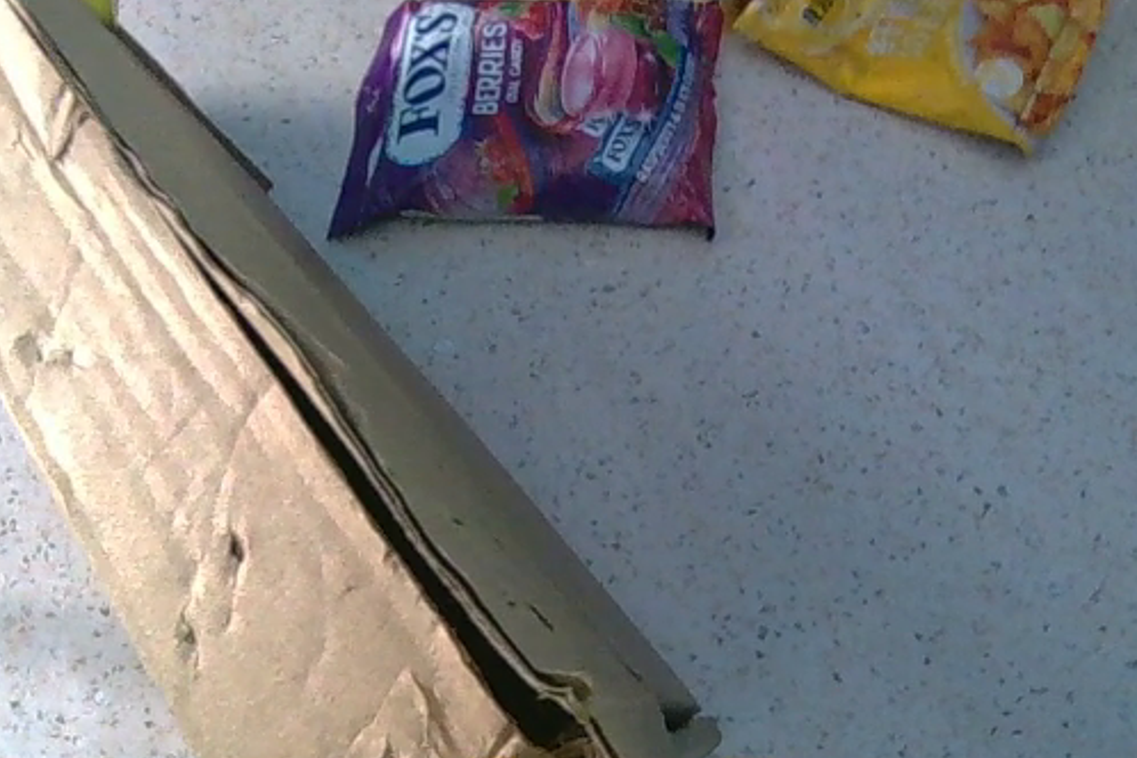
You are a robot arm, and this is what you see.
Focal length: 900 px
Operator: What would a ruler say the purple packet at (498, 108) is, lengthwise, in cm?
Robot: The actual length of the purple packet at (498, 108) is close to 16.0 cm.
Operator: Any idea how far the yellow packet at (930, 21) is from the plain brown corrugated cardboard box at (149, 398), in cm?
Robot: Measured in 3D, the distance from the yellow packet at (930, 21) to the plain brown corrugated cardboard box at (149, 398) is 38.1 cm.
